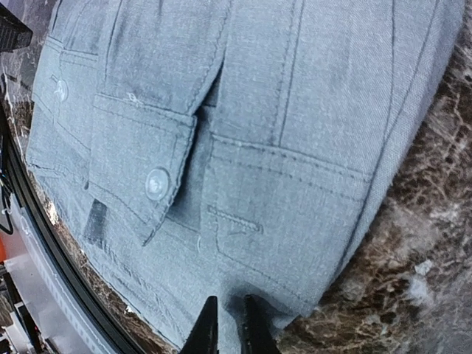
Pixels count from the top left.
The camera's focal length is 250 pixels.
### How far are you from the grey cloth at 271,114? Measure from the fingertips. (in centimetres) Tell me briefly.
Around 7.5 cm to the grey cloth.

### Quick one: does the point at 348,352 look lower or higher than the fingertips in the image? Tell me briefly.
The point at 348,352 is lower in the image.

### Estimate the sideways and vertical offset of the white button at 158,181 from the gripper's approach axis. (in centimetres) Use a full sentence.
Move the gripper 2.7 cm to the left and 4.7 cm up.

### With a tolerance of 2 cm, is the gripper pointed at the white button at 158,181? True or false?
false

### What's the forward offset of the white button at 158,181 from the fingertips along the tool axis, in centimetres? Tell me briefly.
Around 2.0 cm to go.

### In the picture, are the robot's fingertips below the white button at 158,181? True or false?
True.

